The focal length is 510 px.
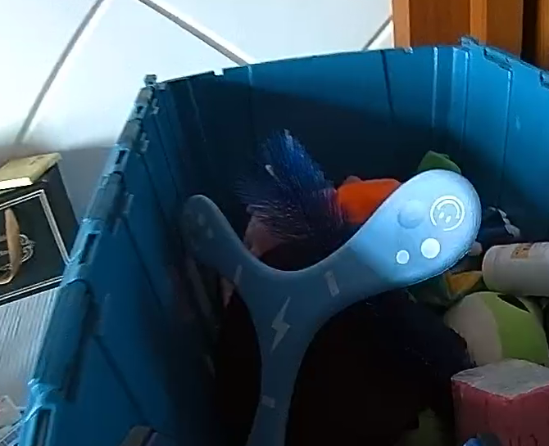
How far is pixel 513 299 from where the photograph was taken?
1.235ft

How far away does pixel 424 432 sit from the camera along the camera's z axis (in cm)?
30.3

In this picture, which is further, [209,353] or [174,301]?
[209,353]

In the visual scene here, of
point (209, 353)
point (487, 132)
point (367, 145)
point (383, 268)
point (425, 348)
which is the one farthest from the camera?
point (367, 145)

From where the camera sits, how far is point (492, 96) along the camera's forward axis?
51.9cm

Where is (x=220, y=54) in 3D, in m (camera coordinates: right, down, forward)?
(-0.091, -0.280, 0.797)

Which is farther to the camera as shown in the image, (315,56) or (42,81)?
(42,81)

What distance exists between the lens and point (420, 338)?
31.0cm

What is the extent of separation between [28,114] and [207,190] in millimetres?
375

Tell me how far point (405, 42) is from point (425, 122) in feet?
0.711

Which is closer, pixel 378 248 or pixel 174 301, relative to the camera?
pixel 378 248

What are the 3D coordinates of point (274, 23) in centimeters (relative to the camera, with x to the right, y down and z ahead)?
(-0.3, -33.5, 79.5)

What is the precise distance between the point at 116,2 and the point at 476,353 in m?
0.705

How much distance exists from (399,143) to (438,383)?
1.291 ft

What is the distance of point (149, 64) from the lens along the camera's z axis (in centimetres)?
77.4

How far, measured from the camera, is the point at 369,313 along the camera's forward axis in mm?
312

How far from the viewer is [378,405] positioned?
0.295 metres

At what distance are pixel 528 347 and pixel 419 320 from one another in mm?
96

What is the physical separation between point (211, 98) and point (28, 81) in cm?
36.2

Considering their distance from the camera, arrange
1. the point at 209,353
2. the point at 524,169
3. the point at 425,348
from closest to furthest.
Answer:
the point at 425,348 < the point at 209,353 < the point at 524,169

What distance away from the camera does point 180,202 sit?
467mm

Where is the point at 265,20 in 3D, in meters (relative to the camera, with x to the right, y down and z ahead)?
(-0.018, -0.337, 0.789)

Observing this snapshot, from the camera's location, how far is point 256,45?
80.6cm
